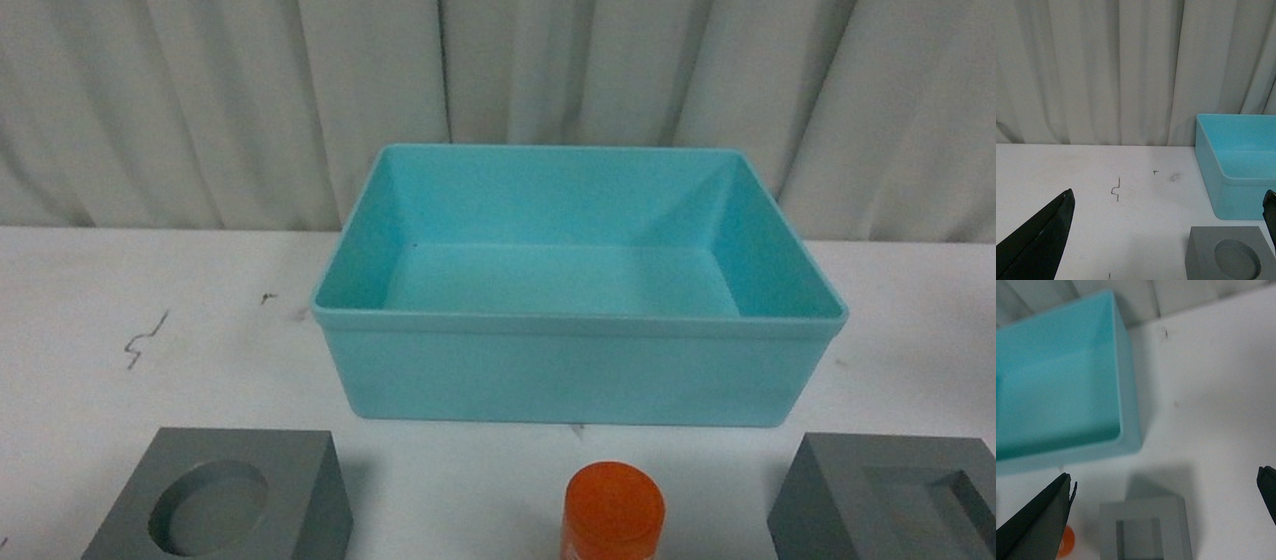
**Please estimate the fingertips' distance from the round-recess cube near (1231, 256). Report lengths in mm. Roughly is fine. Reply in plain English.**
My estimate: 232 millimeters.

